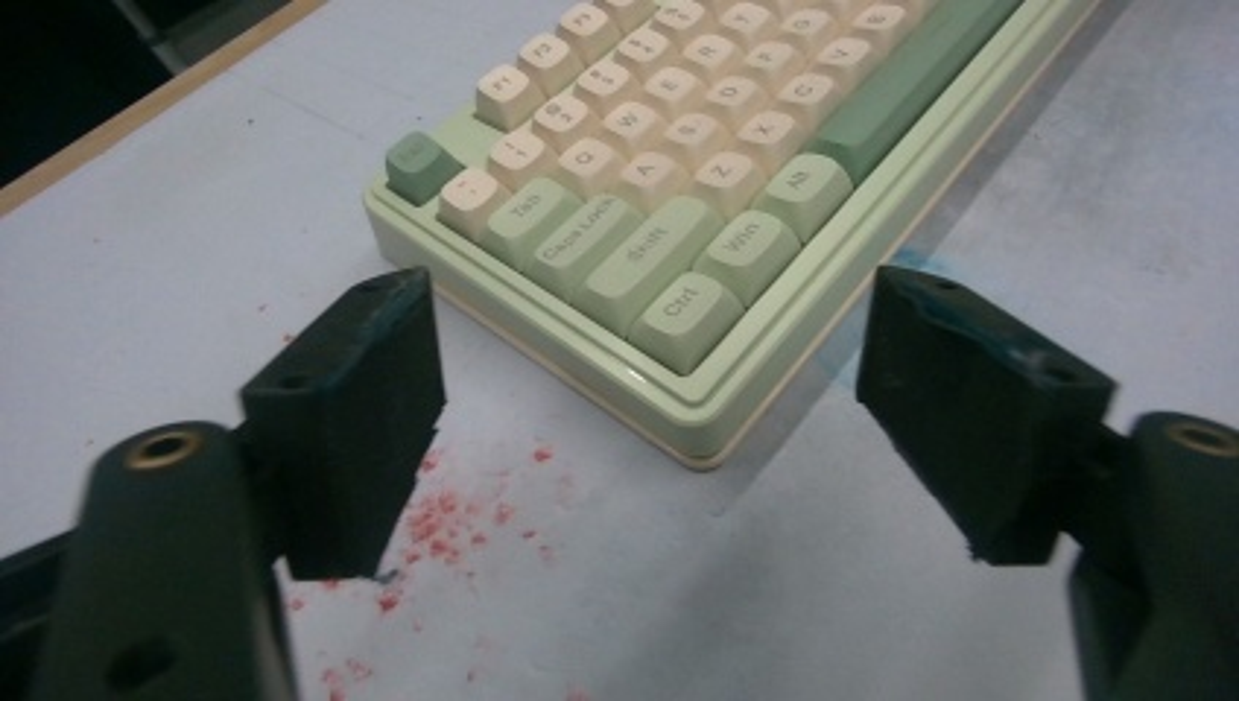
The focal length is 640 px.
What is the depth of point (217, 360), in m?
0.216
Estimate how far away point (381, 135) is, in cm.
27.8
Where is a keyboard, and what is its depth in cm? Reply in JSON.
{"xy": [682, 173], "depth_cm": 17.2}
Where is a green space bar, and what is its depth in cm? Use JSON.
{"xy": [892, 97], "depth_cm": 16.9}
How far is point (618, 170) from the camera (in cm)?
18.0
